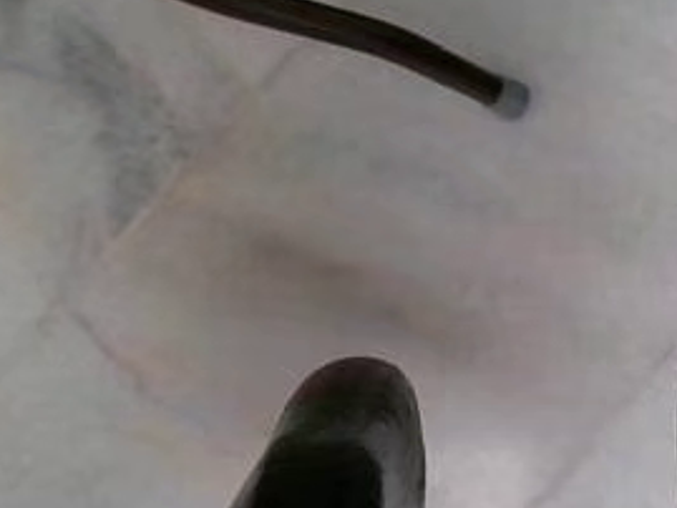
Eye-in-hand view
Prompt: Taking 1000 mm as the threshold, is pixel (486, 375) beyond it from the camera? Yes or no?
Response: no

Prompt: distance camera pixel (318, 202)
No need to be exact.
Response: 683 mm

Prompt: Guess how far pixel (49, 3) is from the lens. No need to be exact.
Response: 728 mm

Prompt: More than 2000 mm between the camera and pixel (278, 159)? Yes or no?
Response: no

Prompt: Range to pixel (28, 59)? No need to be exact.
Response: 721 mm

Prompt: I want to know how far pixel (459, 86) is from the camera. No need to be exact.
Response: 650 mm

Prompt: Depth to pixel (137, 137), please. No need to be exact.
Response: 702 mm

